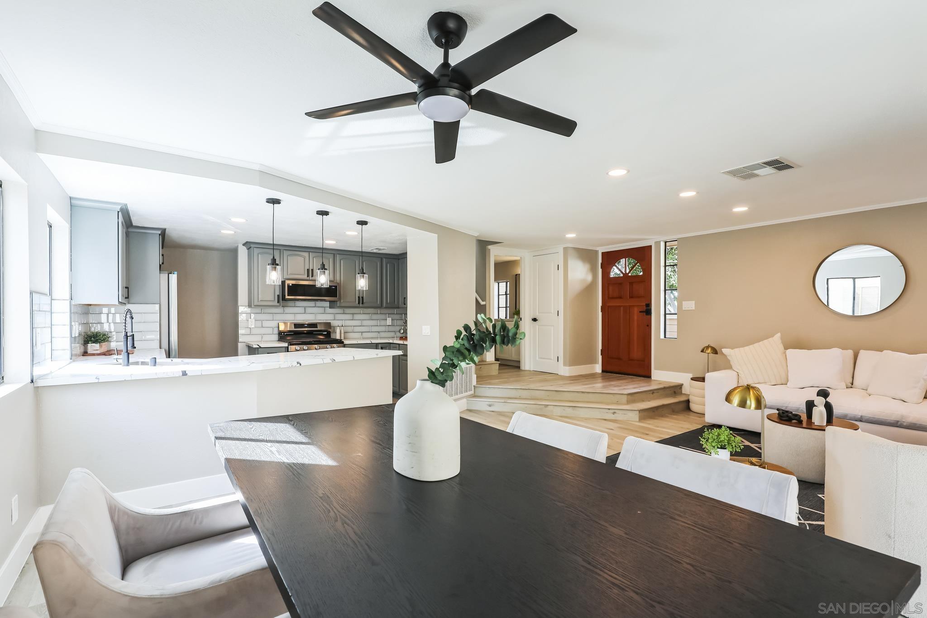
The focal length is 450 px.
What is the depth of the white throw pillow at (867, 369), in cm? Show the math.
Endpoints: (871, 350), (858, 388)
Actual size: about 40.6 cm
Apparent size = sqrt((871 - 858)^2 + (388 - 350)^2) = 40 px
Depth = focal length * actual size / apparent size = 450 * 40.6 / 40 = 456.8 cm
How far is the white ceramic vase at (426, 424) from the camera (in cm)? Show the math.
Endpoints: (426, 379), (426, 481)
Actual size: about 28.3 cm
Apparent size = 481 - 379 = 102 px
Depth = focal length * actual size / apparent size = 450 * 28.3 / 102 = 124.9 cm
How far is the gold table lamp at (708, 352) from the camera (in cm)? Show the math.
Endpoints: (717, 350), (706, 373)
Actual size: about 33.1 cm
Apparent size = sqrt((717 - 706)^2 + (373 - 350)^2) = 25 px
Depth = focal length * actual size / apparent size = 450 * 33.1 / 25 = 595.8 cm
